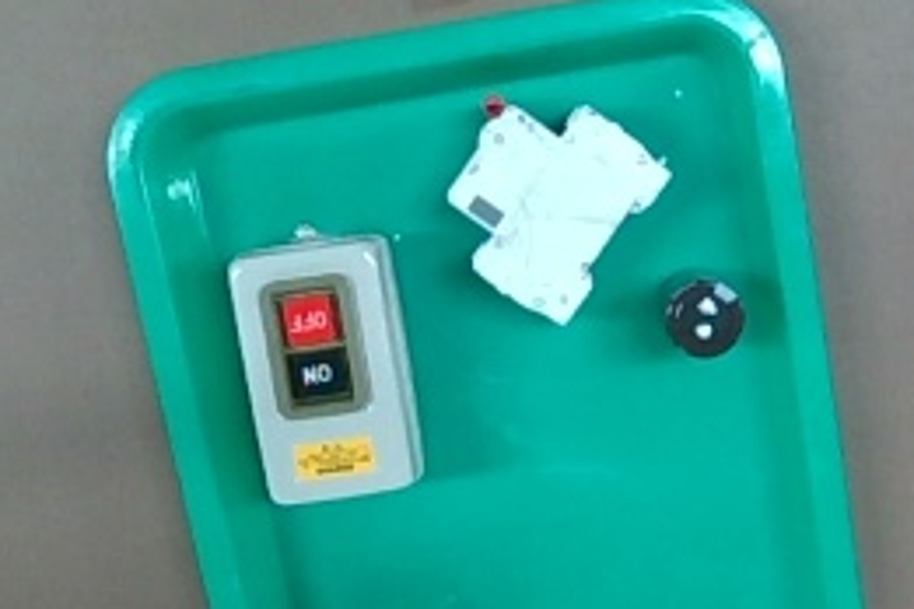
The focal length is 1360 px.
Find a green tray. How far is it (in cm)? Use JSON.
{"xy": [625, 509], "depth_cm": 58.2}
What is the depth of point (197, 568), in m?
0.577
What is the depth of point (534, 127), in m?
0.518
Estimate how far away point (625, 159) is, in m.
0.520
